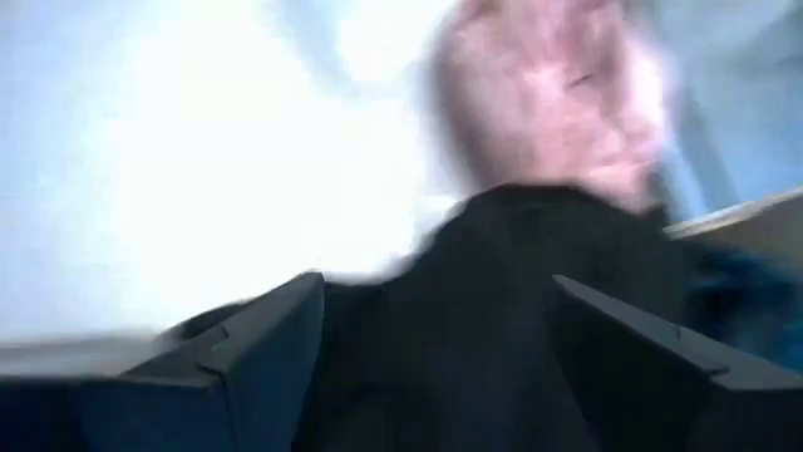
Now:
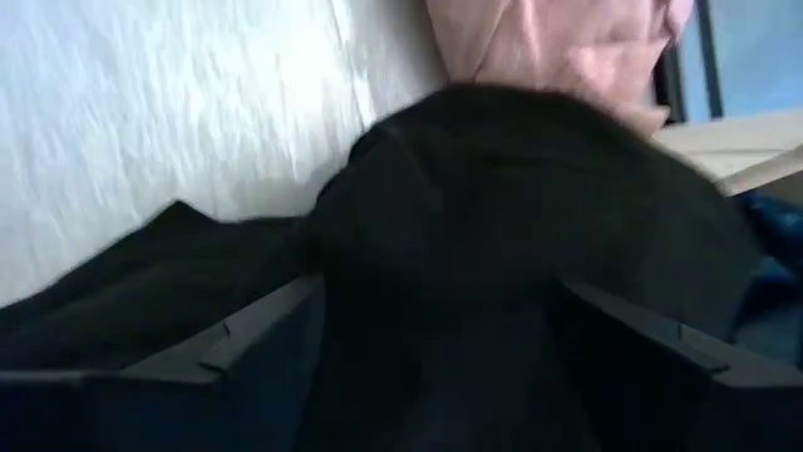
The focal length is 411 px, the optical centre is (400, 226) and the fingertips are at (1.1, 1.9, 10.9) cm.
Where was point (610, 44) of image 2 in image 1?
[610, 163]
